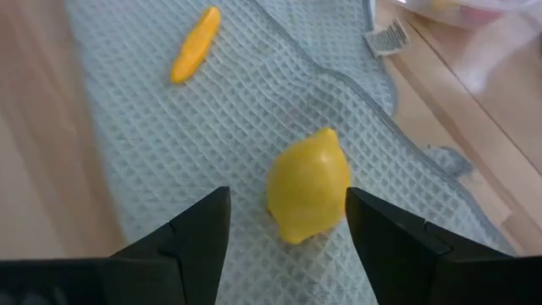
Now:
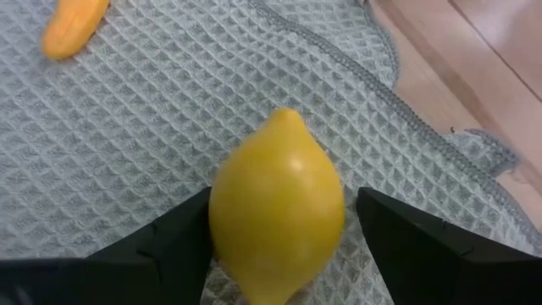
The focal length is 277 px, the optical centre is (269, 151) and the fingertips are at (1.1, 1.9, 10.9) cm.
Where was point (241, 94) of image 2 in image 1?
[289, 114]
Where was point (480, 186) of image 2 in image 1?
[447, 185]
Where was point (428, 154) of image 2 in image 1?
[412, 162]
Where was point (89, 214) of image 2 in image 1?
[192, 184]
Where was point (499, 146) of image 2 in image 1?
[459, 158]
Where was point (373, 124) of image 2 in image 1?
[375, 139]
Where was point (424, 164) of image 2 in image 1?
[409, 168]
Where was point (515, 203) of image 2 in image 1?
[471, 197]
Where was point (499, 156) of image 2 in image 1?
[459, 164]
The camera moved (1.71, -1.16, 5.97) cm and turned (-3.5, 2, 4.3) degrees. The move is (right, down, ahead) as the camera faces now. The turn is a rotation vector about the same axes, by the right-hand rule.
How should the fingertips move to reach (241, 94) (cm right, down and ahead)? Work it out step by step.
Match in image 1: (289, 114)
Lens distortion: small
With the camera's turn undone = (289, 114) rotated by (3.5, -2, -4.3) degrees = (276, 96)
Disparity in x = 276 - 241 = 35 px
Pixels from centre = 276 - 269 = 7 px
Depth = (focal length * move right - pixels from centre * move ahead) / disparity = (277 * 1.71 - 7 * 5.97) / 35 = (473.67 - 41.79) / 35 = 431.88 / 35 = 12.3 cm
Right of the camera = (x - centre x) * depth / focal length = (241 - 269) * 12.3 / 277 = -1.2 cm
Down from the camera = (y - centre y) * depth / focal length = (94 - 151) * 12.3 / 277 = -2.5 cm
Offset = (right, down, depth) - fingertips = (-1.2, -2.5, 12.3) - (1.1, 1.9, 10.9) = (-2.3, -4.4, 1.4) cm
Is that point where the fingertips would close? no
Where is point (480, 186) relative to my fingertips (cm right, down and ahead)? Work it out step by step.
Match in image 1: (447, 185)
Lens distortion: small
With the camera's turn undone = (447, 185) rotated by (3.5, -2, -4.3) degrees = (434, 155)
Disparity in x = 434 - 480 = -46 px
Pixels from centre = 434 - 269 = 165 px
Depth = (focal length * move right - pixels from centre * move ahead) / disparity = (277 * 1.71 - 165 * 5.97) / (-46) = (473.67 - 985.05) / (-46) = -511.38 / (-46) = 11.1 cm
Right of the camera = (x - centre x) * depth / focal length = (480 - 269) * 11.1 / 277 = 8.5 cm
Down from the camera = (y - centre y) * depth / focal length = (186 - 151) * 11.1 / 277 = 1.4 cm
Offset = (right, down, depth) - fingertips = (8.5, 1.4, 11.1) - (1.1, 1.9, 10.9) = (7.4, -0.5, 0.2) cm
Is that point where the fingertips would close? no
